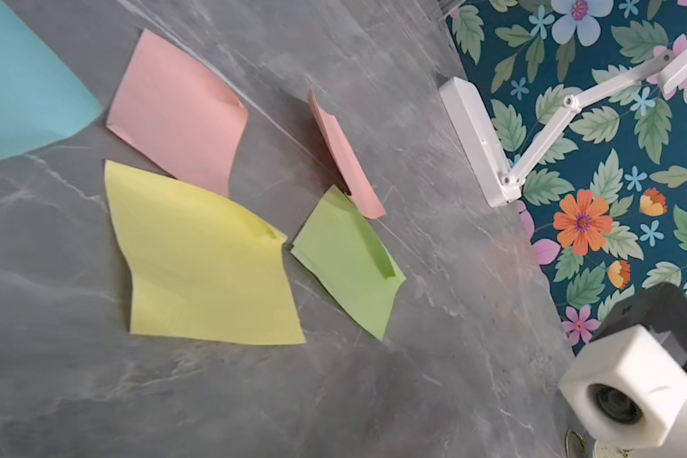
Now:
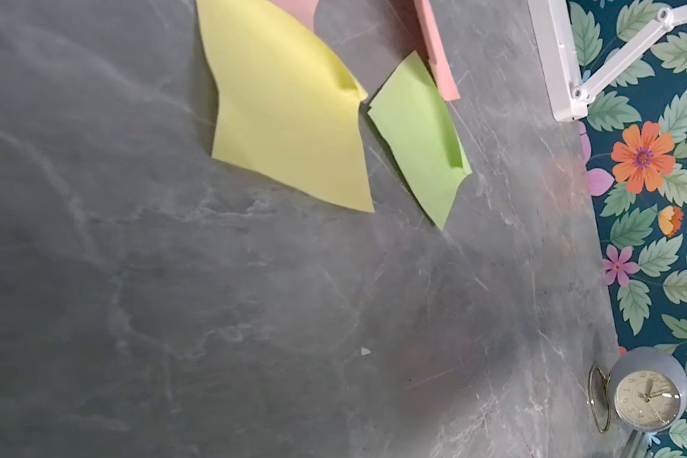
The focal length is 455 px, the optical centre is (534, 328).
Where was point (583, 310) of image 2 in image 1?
[547, 377]
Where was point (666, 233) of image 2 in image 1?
[618, 286]
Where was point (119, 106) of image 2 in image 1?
[32, 311]
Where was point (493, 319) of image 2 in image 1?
[449, 412]
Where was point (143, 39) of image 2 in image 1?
[55, 244]
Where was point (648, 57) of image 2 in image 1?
[568, 134]
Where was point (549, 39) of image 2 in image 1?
[472, 139]
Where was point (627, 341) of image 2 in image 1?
hidden
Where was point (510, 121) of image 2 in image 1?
[442, 220]
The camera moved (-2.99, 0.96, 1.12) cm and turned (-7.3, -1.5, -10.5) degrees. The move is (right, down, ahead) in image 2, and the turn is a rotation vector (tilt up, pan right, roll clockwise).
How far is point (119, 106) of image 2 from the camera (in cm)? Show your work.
Match in image 1: (32, 311)
Lens distortion: small, but non-square pixels can throw off triangulation
Estimated depth ≈ 14.2 cm
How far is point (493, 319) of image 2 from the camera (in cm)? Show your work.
Match in image 1: (449, 412)
Lens distortion: small
With the camera's turn undone = (449, 412) rotated by (7.3, 1.5, 10.5) degrees = (454, 338)
Disparity in x = 454 - 493 = -39 px
Pixels from centre = 454 - 534 = -80 px
Depth = (focal length * move right - pixels from centre * move ahead) / disparity = (455 * (-2.99) - (-80) * 1.12) / (-39) = (-1360.45 - (-89.6)) / (-39) = -1270.85 / (-39) = 32.6 cm
